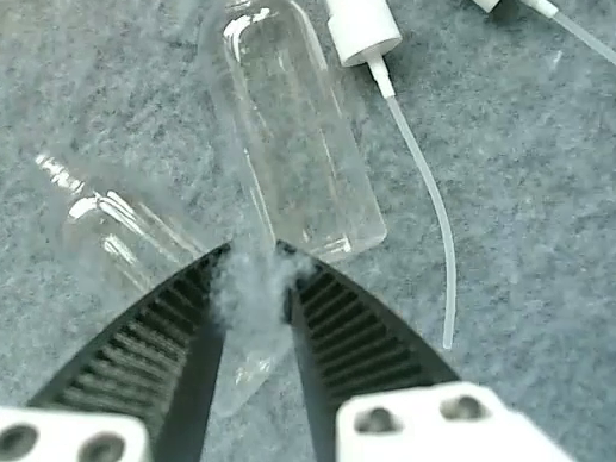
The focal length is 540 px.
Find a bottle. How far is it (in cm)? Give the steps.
Position in the image: (305, 179)
Edges: (226, 124), (333, 87)
Size in pixels = sqrt((333 - 226)**2 + (124 - 87)**2) = 113 px
Actual size ~ 4.4 cm
Distance = focal length * actual size / size in pixels = 540 * 4.4 / 113 = 21.0 cm
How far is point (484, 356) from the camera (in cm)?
19.7
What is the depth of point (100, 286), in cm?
21.9
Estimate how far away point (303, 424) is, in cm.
20.6
